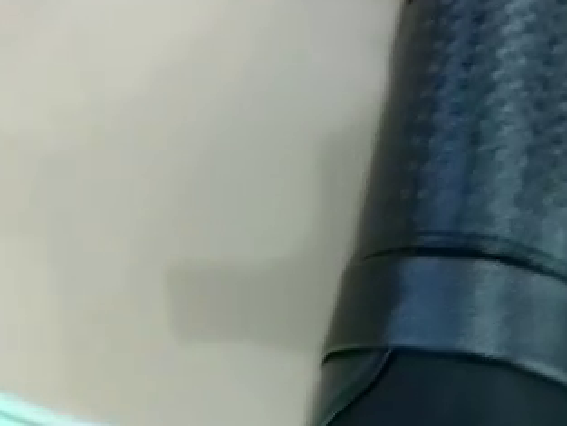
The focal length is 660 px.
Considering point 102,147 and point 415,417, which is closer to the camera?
point 415,417

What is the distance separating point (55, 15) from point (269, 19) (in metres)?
0.072

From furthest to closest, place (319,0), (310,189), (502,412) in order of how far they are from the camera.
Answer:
(310,189) → (319,0) → (502,412)

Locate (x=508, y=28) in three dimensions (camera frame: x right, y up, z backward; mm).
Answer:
(51, 43, -143)

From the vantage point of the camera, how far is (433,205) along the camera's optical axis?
14.1 cm

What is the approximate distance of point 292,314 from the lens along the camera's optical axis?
9.11 inches

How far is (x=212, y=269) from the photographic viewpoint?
0.229 meters

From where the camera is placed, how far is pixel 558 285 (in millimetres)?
131

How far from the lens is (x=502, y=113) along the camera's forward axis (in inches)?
5.51

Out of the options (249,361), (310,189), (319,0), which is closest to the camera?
(319,0)

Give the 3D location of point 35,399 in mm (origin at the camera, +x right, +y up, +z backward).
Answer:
(-106, -78, -260)

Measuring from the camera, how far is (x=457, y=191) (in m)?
0.139

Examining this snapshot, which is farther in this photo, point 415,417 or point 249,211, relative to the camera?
point 249,211

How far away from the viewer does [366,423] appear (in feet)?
0.413

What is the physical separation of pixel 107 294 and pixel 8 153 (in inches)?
2.52

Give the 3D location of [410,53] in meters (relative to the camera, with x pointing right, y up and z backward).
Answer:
(0.031, 0.040, -0.158)

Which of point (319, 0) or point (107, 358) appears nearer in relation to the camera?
point (319, 0)

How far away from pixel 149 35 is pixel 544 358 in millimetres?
151

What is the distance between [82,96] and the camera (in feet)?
0.704

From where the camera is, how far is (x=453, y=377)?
126 millimetres

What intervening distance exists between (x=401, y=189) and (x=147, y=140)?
0.333 ft

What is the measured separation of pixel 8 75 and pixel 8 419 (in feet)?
1.059

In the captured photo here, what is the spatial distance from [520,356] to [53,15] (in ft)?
0.578
